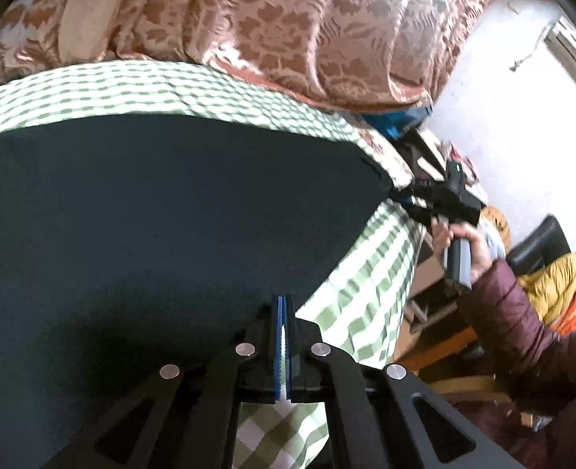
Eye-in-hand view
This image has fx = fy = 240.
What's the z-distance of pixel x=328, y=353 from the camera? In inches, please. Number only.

3.0

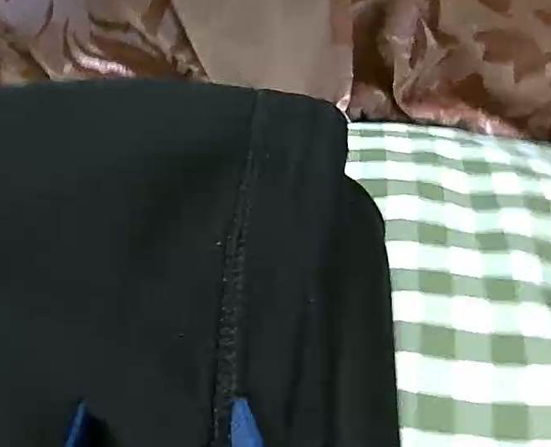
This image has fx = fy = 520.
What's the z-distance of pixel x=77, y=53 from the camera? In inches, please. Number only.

12.2

